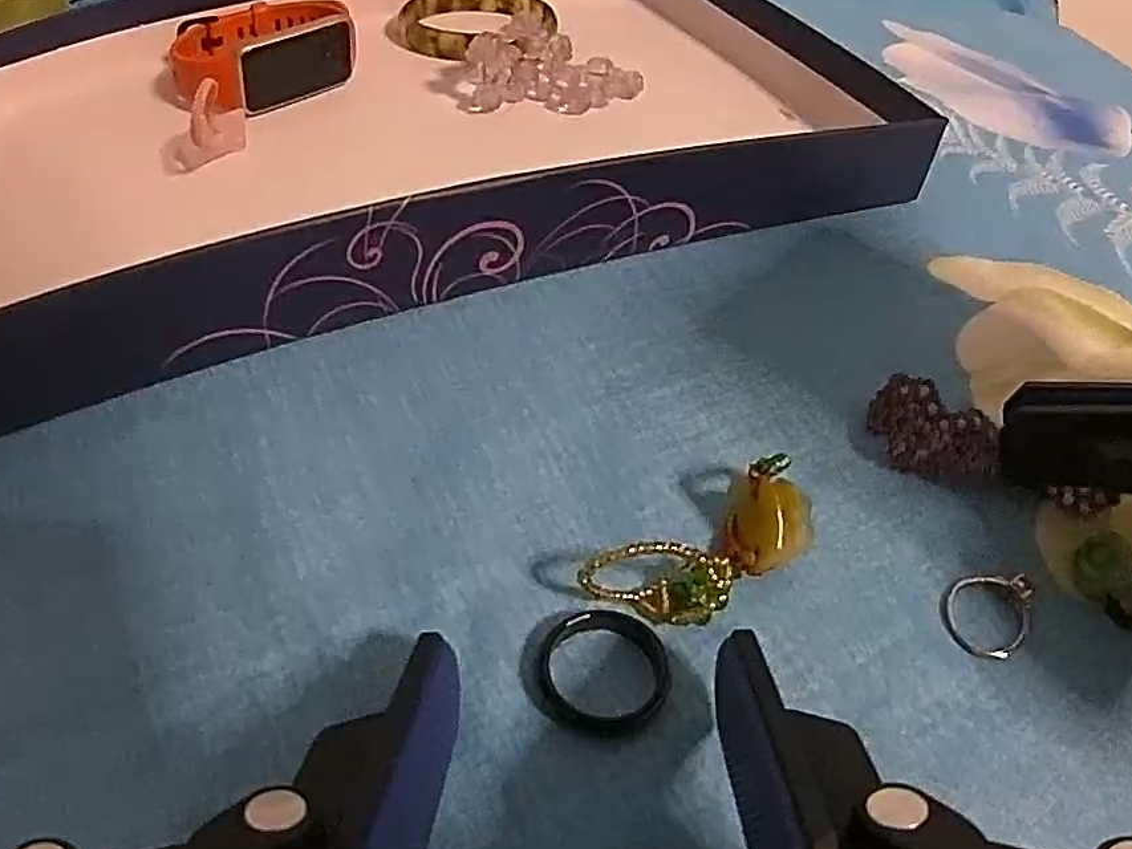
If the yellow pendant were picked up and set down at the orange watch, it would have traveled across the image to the left.
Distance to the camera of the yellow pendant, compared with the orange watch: closer.
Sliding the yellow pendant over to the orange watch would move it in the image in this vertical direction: up.
